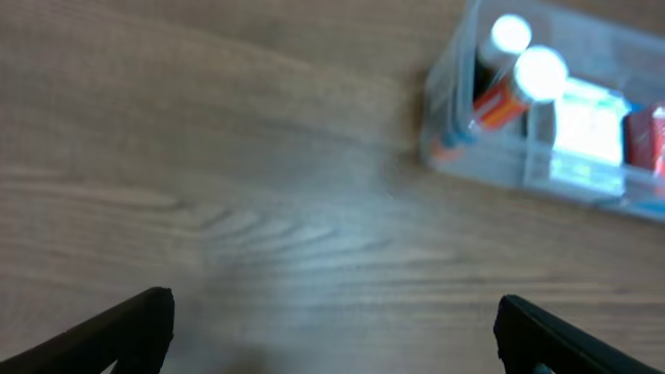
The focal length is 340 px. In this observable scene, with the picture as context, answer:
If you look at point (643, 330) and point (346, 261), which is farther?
point (643, 330)

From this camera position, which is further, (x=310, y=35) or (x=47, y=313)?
(x=310, y=35)

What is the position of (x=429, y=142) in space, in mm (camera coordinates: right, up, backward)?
(87, 41, -309)

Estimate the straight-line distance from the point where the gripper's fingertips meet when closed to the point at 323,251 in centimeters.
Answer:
19.7

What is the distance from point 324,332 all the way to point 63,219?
22.4 centimetres

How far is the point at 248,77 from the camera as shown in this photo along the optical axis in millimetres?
320

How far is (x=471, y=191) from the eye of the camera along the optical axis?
13.12 inches

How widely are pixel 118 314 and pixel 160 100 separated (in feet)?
0.884

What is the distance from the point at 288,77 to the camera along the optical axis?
1.074ft

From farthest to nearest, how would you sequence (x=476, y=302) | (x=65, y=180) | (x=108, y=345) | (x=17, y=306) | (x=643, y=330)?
(x=643, y=330)
(x=476, y=302)
(x=65, y=180)
(x=17, y=306)
(x=108, y=345)

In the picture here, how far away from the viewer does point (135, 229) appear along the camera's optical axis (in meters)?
0.268

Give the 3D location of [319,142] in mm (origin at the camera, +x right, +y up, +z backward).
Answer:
(-14, 42, -316)

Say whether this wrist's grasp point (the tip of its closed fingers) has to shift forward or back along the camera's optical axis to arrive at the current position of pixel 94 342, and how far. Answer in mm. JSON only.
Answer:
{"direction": "back", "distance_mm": 30}

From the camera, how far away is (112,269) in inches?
10.15

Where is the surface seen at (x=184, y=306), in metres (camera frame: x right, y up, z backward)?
(-0.116, -0.092, -0.260)

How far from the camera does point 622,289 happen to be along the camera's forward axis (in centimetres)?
33.8

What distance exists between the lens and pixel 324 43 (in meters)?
0.345

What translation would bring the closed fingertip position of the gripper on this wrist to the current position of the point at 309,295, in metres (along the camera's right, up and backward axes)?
(-0.020, -0.055, -0.184)

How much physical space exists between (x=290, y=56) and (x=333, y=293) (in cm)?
22.8

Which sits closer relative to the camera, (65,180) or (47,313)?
(47,313)

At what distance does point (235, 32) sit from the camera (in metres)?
0.329

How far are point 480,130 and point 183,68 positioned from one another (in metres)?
0.263

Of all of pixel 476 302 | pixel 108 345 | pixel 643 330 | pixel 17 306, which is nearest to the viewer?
pixel 108 345

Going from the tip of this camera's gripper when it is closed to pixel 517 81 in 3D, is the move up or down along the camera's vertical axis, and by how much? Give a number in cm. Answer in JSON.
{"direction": "up", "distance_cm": 9.8}

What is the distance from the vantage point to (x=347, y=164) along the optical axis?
316 mm

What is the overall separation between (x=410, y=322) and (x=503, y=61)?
0.725ft

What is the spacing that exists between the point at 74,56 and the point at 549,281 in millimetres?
485
